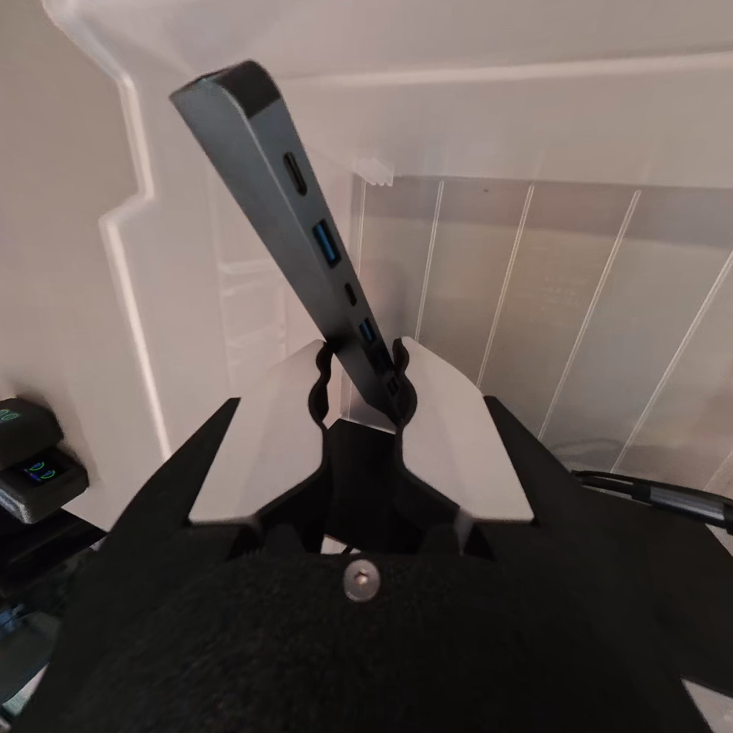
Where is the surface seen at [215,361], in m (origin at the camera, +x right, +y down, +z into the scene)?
(-0.087, -0.003, 0.178)

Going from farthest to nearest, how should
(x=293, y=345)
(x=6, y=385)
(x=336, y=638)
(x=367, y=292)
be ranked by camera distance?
(x=6, y=385) → (x=293, y=345) → (x=367, y=292) → (x=336, y=638)

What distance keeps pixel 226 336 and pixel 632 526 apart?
21.0 centimetres

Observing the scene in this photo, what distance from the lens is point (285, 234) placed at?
0.261 feet

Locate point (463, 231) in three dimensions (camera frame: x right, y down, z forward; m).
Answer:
(0.042, -0.058, 0.133)

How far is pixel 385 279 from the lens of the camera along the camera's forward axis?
0.15 metres

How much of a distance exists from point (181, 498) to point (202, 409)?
0.16 meters

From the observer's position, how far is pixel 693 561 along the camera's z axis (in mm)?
121

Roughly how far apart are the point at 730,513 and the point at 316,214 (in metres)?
0.17

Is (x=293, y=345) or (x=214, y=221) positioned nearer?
(x=214, y=221)

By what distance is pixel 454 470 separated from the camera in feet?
0.23

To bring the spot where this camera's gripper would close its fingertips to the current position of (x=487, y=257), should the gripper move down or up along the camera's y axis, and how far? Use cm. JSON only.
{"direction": "up", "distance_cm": 3.7}

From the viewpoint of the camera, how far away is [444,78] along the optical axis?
115 mm

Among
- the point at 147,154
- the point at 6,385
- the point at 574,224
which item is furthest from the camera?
the point at 6,385

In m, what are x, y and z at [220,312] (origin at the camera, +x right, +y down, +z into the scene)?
(-0.074, -0.027, 0.156)

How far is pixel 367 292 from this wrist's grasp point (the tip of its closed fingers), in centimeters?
3.1

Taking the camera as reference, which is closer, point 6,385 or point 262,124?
point 262,124

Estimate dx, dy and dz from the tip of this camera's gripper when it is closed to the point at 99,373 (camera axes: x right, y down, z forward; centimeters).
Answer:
(-23.6, 1.6, 13.1)

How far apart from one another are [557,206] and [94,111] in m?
0.25

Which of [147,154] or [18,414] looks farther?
[18,414]

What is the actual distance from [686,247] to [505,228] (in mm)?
62

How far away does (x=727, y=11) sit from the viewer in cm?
8.9

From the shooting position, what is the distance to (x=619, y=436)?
142 millimetres

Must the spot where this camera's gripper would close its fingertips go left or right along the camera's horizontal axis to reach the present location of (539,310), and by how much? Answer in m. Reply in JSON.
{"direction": "right", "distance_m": 0.077}

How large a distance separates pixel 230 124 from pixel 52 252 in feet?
0.90

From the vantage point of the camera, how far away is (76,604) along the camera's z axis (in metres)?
0.05

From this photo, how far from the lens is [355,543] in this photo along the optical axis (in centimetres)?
11.9
